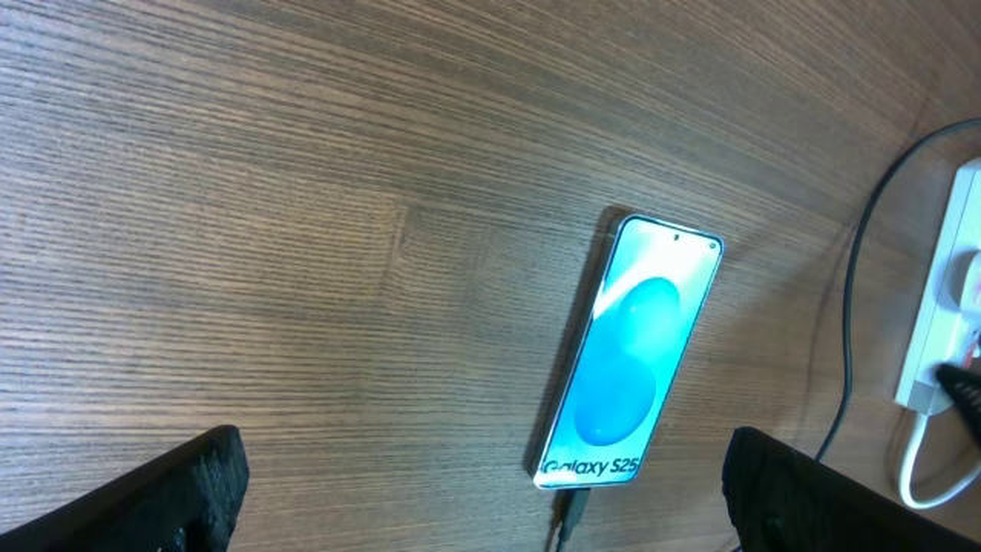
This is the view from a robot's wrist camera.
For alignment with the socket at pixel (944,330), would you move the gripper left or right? Right.
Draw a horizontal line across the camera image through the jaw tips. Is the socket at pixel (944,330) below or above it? Above.
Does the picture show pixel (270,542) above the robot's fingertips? No.
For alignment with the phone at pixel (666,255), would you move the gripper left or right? Right.
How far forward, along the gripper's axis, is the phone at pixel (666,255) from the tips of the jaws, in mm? 145 mm.
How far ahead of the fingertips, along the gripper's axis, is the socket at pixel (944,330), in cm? 25 cm.
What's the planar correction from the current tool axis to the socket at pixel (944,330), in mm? Right 344 mm, down 127 mm.
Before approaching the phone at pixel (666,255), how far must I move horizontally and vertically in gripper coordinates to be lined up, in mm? Right 83 mm, down 21 mm.
